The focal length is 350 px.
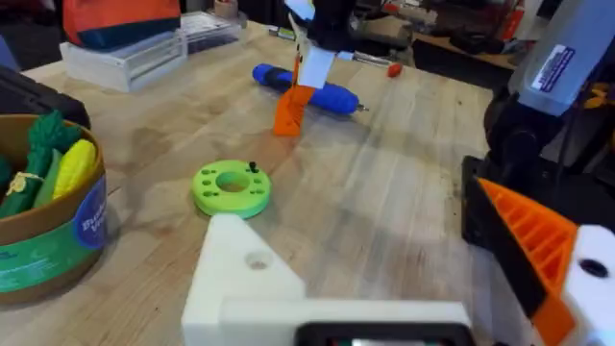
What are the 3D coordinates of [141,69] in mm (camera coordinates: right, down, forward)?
(-270, -177, 579)

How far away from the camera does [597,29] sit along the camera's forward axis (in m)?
0.331

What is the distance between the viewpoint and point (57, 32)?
2.931 metres

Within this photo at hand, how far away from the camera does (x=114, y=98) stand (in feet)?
1.767

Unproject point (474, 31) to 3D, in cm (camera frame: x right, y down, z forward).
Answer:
(85.2, -73.1, 175.9)

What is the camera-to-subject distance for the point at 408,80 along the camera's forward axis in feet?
2.681

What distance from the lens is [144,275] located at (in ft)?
1.013

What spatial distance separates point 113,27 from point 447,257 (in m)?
0.573

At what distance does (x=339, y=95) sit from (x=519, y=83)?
0.275m

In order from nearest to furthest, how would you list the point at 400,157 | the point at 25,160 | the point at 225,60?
the point at 25,160, the point at 400,157, the point at 225,60

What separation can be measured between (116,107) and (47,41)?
2.983 metres

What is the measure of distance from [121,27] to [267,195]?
1.273 ft

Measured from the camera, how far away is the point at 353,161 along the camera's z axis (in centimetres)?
50.9

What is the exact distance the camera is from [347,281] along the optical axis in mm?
340

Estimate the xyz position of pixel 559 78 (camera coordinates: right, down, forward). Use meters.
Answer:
(0.262, -0.101, 0.359)

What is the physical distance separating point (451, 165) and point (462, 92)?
347 millimetres

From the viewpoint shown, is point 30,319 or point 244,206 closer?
point 30,319

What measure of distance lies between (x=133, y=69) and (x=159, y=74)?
7.0cm

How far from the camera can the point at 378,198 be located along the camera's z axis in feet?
1.480

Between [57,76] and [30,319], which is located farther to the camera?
[57,76]

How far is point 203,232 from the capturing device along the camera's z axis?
1.176 ft

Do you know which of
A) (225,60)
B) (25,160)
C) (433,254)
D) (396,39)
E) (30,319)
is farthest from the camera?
(396,39)

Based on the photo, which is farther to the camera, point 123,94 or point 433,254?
point 123,94
